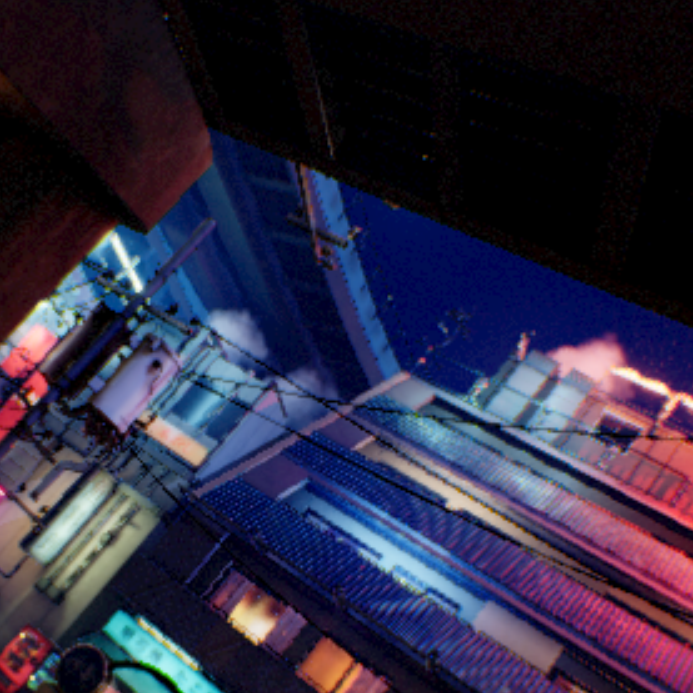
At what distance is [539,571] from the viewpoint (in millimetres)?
21425

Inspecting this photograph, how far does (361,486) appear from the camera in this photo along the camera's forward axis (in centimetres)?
2285

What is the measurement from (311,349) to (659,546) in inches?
1188

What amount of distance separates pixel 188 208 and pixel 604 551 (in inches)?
1269

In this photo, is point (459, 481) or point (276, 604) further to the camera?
point (459, 481)

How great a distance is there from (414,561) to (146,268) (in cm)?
4300

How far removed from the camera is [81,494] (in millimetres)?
22511

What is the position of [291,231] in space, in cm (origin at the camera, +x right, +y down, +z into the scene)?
(-312, -568, 4377)

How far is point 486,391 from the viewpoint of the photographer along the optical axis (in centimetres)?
2983

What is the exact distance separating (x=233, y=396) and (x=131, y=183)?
1589 cm

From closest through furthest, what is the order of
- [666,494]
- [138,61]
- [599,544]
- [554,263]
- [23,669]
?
1. [554,263]
2. [138,61]
3. [23,669]
4. [599,544]
5. [666,494]

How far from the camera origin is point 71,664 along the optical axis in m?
7.20

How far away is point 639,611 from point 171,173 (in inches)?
743

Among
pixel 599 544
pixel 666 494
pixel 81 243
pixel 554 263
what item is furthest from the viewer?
pixel 666 494

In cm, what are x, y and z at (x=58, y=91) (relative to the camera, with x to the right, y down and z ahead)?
(-309, -264, 879)

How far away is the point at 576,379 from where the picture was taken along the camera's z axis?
1148 inches

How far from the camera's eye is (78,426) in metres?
25.2

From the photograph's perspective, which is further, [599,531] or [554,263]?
[599,531]

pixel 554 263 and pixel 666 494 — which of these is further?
pixel 666 494

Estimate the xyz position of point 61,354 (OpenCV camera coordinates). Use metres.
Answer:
(-4.93, 0.14, 13.47)

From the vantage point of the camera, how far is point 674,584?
22.4m

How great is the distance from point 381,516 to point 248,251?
25244 mm

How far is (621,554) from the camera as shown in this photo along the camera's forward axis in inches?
905
